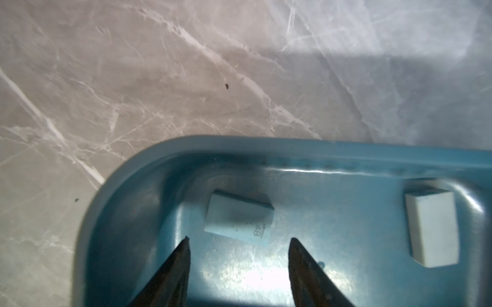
- real length of the light blue eraser near (238, 215): 4 cm
- the grey eraser near (432, 228) depth: 11 cm
